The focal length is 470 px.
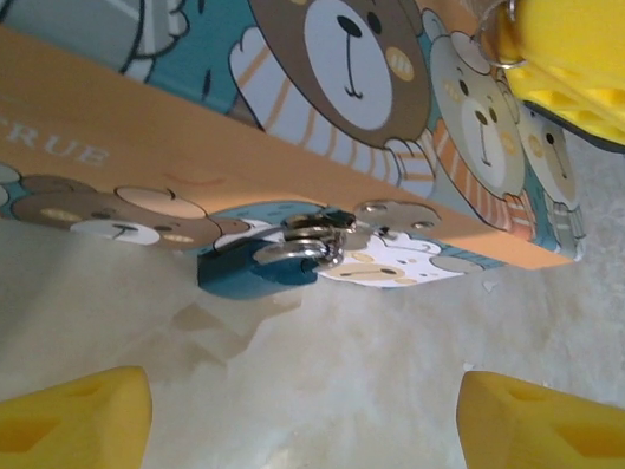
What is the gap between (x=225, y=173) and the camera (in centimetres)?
7.6

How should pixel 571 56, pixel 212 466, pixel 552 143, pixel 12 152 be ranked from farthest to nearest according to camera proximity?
pixel 552 143 > pixel 212 466 > pixel 571 56 > pixel 12 152

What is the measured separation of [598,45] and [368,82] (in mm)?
52

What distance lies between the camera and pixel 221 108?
60mm

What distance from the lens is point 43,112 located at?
5.9 cm

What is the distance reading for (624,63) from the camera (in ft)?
0.312

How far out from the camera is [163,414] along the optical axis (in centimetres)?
11.8

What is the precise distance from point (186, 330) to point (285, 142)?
0.258 ft

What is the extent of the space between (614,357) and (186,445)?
360 mm

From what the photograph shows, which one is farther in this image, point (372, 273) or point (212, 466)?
point (372, 273)

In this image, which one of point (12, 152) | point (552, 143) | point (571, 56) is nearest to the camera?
point (12, 152)

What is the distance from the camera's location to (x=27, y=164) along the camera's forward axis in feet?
0.243

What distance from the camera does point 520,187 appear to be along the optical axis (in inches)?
4.72

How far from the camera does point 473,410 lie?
89mm

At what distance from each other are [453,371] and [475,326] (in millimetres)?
32

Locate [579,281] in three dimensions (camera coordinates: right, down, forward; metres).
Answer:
(0.199, 0.035, 0.350)

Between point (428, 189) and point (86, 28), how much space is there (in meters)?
0.063

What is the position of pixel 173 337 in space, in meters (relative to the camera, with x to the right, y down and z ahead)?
(-0.037, 0.028, 0.124)

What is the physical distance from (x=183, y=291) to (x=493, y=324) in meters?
0.177

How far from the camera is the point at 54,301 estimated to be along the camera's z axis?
0.106 meters

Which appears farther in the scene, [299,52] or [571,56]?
[571,56]

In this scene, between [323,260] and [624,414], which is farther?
[323,260]

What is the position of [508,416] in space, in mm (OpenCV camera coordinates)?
(31, 29, 75)
